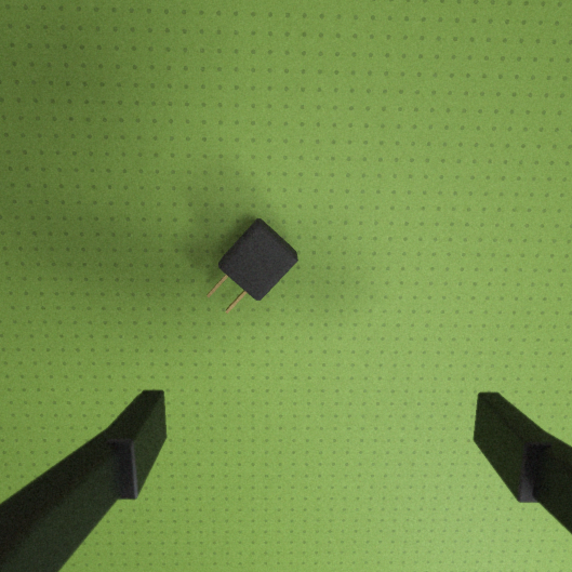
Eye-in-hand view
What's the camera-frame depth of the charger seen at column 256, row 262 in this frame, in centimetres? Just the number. 21
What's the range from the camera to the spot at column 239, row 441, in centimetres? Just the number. 26
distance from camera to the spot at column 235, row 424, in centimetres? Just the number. 26
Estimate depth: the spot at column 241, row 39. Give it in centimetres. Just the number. 21
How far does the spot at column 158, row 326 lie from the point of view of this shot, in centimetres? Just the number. 24
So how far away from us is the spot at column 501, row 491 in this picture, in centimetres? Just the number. 28
